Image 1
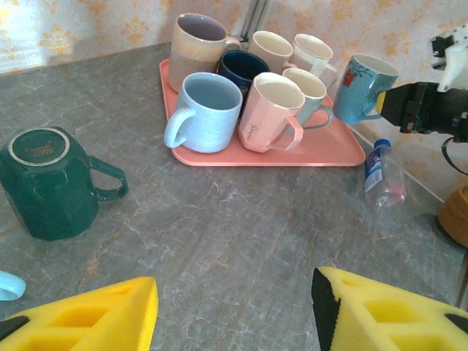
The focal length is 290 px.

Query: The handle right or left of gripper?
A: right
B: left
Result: B
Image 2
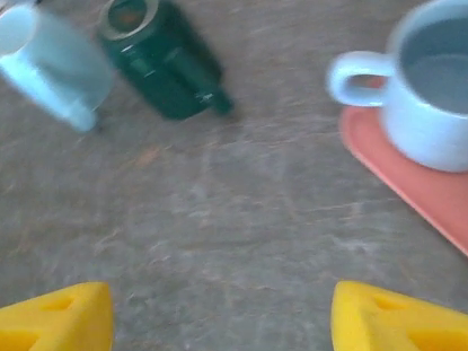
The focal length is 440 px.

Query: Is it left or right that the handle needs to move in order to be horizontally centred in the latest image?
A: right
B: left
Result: B
